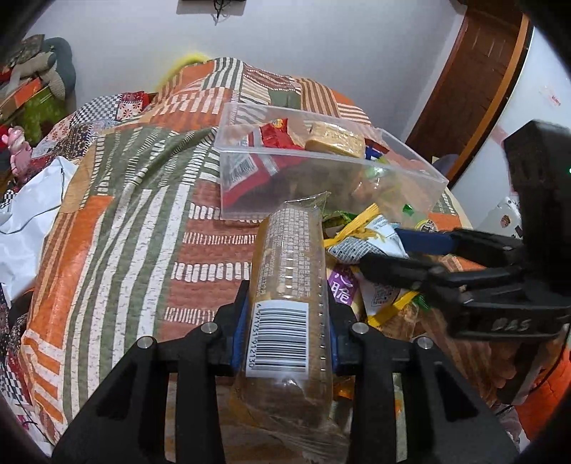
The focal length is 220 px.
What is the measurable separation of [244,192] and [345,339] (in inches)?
5.37

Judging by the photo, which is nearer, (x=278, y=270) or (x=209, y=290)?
(x=278, y=270)

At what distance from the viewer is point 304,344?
0.238 feet

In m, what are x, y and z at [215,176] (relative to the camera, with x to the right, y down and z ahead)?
(-0.079, -0.060, 0.231)

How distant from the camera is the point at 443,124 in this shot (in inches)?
59.33

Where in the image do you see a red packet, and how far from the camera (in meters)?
(274, 137), 0.215 meters

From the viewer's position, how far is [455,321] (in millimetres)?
64

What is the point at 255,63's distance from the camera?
114.7cm

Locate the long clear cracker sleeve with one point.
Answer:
[288, 285]

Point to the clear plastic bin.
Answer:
(321, 178)

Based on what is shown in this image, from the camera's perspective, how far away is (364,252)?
0.437 feet

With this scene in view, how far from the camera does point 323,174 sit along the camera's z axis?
17.4 cm

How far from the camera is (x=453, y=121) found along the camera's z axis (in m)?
1.388

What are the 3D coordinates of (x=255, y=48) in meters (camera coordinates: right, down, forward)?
(-0.199, -1.182, 1.051)

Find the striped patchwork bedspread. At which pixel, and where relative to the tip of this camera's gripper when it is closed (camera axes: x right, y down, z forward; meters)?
[117, 214], offset (-0.172, -0.052, 0.046)

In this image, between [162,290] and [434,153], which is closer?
[162,290]

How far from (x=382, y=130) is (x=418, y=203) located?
15.6 centimetres

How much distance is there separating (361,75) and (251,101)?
59.70 inches

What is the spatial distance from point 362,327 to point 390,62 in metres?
2.095

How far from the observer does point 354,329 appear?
7.5cm

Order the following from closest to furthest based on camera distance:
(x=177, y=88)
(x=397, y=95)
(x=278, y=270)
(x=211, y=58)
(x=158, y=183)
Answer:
(x=278, y=270) → (x=158, y=183) → (x=177, y=88) → (x=211, y=58) → (x=397, y=95)
